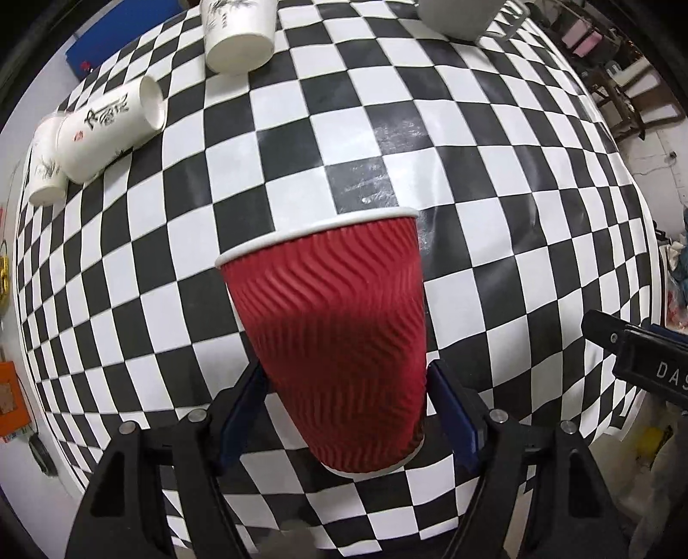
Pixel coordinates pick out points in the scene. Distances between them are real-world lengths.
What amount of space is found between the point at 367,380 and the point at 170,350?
121 millimetres

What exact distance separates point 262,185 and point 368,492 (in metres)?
0.194

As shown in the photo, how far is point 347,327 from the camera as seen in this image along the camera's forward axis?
7.4 cm

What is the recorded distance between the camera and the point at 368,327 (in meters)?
0.076

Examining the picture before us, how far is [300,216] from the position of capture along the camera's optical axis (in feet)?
0.423

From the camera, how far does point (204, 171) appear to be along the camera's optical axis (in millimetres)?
128

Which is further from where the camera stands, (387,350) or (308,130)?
(308,130)

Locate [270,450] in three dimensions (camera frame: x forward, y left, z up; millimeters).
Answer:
(131, 44, -94)

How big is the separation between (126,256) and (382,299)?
0.165m

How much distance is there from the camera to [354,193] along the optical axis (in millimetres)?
130

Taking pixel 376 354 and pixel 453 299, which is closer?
pixel 376 354

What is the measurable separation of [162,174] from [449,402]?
0.197 m

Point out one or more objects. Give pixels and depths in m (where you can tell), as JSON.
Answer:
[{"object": "grey container", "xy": [461, 17]}, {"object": "red ribbed paper cup", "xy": [330, 327], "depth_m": 0.074}, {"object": "checkered tablecloth", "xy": [495, 206], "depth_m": 0.131}]

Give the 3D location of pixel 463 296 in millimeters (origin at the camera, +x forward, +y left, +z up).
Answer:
(132, -63, -3)

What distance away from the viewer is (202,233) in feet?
0.421

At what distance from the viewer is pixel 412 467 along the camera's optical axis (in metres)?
0.133

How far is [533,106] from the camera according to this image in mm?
131
